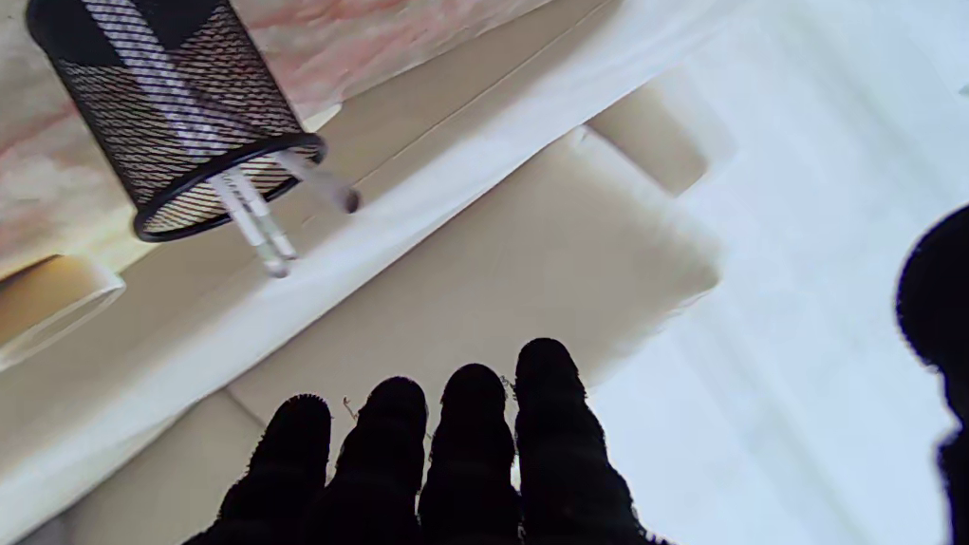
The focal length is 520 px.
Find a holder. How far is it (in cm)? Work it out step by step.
Location: (165, 91)
Opposite edges: (108, 161), (264, 61)
Size in pixels = sqrt((264 - 108)^2 + (161 - 61)^2) = 185 px
Actual size: about 7.4 cm
Distance = focal length * actual size / size in pixels = 520 * 7.4 / 185 = 20.8 cm
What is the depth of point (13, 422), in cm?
39.3
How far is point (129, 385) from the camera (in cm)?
40.5
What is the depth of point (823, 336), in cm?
56.5
